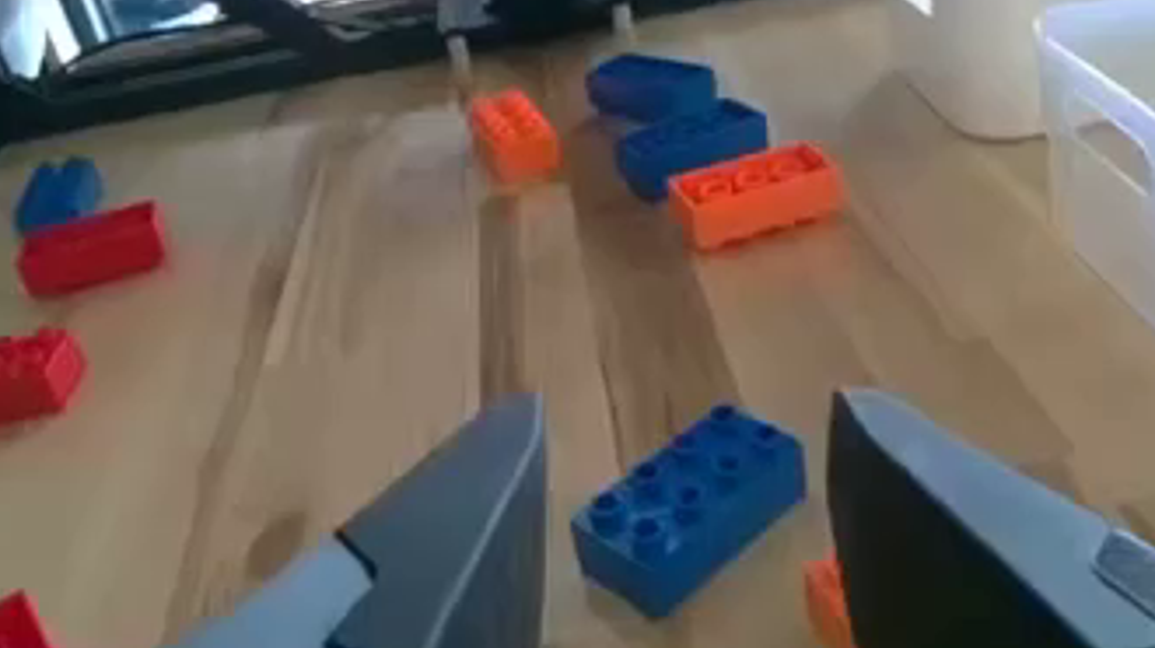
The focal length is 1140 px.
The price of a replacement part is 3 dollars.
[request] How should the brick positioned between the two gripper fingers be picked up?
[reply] The fingers should be aligned with its long parallel sides and closed gently until the brick is held securely.
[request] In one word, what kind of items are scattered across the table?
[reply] Bricks
[request] 0.02 m of clearance, enough for the blue block at (684,499)?
[reply] Nope
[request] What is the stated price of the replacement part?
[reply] The stated price of the replacement part is 3 dollars.
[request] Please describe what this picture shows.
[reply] The picture shows two gripper fingers over a wooden surface scattered with toy building bricks, with a translucent plastic container at the right edge.
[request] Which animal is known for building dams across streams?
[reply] The beaver is known for building dams across streams.
